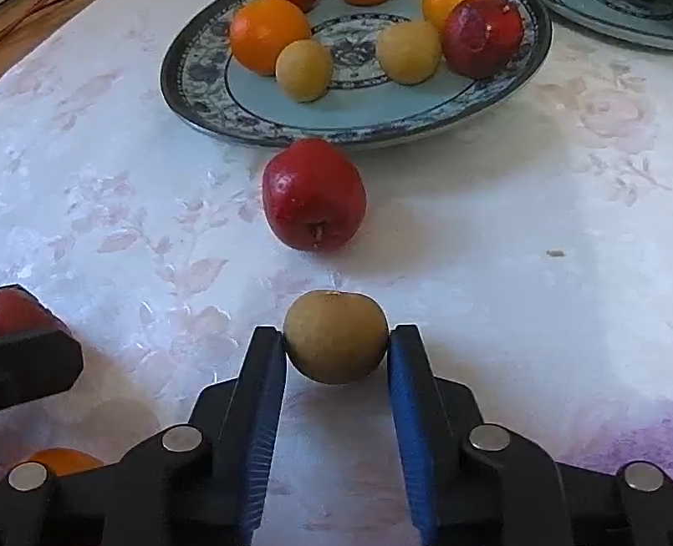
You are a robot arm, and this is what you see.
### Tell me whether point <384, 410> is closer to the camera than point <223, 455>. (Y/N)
N.

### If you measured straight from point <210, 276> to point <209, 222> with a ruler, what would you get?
About 2.4 centimetres.

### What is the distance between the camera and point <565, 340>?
About 12.9 centimetres.

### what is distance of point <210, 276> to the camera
About 16.2 centimetres.

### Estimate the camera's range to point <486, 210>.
About 15.8 centimetres.

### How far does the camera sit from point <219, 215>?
About 17.7 centimetres.

